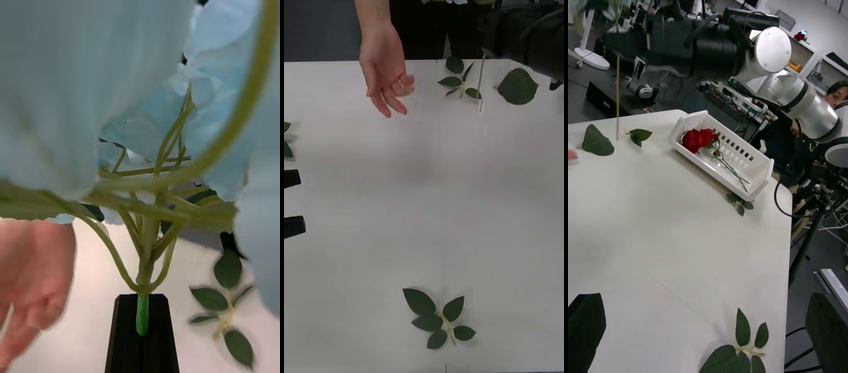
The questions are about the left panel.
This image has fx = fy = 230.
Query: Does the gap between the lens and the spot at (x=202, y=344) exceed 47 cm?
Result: no
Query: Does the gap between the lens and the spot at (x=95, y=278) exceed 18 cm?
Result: yes
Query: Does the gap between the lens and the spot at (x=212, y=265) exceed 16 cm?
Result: yes
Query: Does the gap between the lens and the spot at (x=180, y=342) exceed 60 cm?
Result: no
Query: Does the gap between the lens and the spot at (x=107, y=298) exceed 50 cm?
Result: no
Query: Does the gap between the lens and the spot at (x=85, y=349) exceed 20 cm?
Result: yes
